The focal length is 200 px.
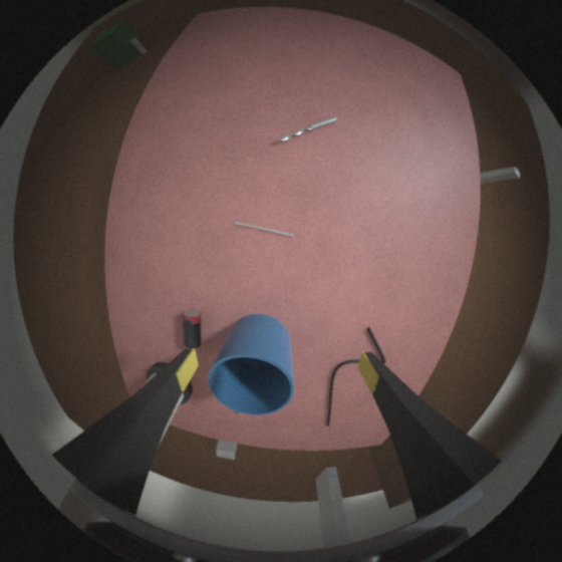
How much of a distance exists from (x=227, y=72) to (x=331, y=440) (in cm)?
71.6

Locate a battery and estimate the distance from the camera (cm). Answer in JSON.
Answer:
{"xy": [192, 328], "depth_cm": 23.9}

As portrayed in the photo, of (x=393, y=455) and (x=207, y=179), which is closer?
(x=207, y=179)

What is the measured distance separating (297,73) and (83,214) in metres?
1.882

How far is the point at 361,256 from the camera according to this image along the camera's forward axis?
0.241m

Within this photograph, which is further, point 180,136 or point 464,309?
point 464,309

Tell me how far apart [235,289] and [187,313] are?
7.4 centimetres

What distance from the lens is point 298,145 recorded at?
20.9 centimetres

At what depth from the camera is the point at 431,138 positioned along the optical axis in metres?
0.195

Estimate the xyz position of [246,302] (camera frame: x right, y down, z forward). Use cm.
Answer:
(-4.5, 2.8, 25.6)

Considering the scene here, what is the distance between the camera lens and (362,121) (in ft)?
0.647

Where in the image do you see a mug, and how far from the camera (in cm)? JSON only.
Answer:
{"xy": [254, 375], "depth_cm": 25.3}

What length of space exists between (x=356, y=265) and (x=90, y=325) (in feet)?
7.174

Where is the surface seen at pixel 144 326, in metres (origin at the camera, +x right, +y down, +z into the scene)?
(-0.225, 0.075, 0.267)

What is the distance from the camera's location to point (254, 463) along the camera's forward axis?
1.632 meters

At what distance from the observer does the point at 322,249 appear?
0.787 feet

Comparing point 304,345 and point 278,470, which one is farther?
point 278,470

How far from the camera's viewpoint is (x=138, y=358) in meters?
0.283

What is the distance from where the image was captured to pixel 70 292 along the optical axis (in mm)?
1159
